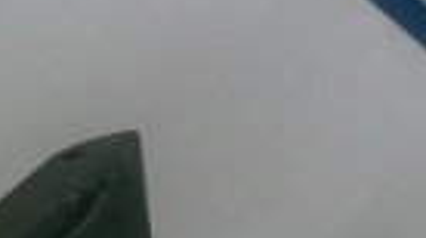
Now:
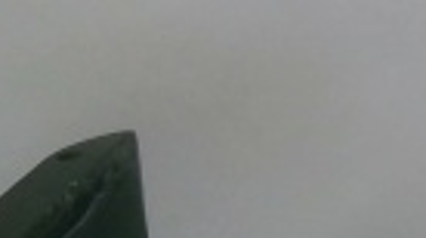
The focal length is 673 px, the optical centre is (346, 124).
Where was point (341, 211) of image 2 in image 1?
out of view
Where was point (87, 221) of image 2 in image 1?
on the gripper
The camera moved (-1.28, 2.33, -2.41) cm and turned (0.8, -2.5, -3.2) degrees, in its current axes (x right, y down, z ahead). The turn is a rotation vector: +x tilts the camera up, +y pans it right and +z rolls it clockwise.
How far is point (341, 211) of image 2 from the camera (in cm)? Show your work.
Match in image 1: out of view, so can't triangulate
Depth ~ 17.9 cm
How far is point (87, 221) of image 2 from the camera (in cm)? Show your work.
Match in image 1: it moves with the camera, so can't triangulate
Depth ~ 7.8 cm
